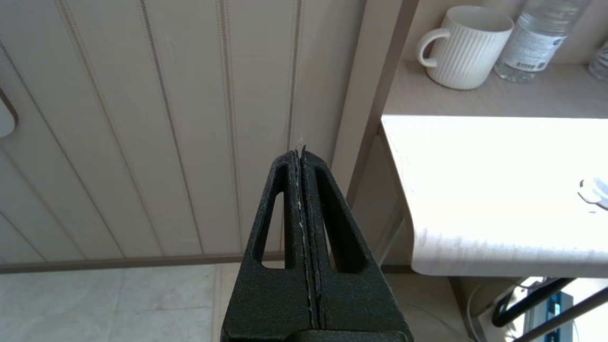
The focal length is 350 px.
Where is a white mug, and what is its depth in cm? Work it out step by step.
Position in the image: (471, 36)
Edge pixels: (439, 83), (481, 7)
Size in pixels = √((481 − 439)² + (83 − 7)²) = 87 px
Actual size ≈ 11.8 cm
Depth = focal length × actual size / size in pixels = 350 × 11.8 / 87 = 47.5 cm
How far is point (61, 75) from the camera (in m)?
0.58
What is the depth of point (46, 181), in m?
0.76
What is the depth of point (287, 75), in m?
0.60
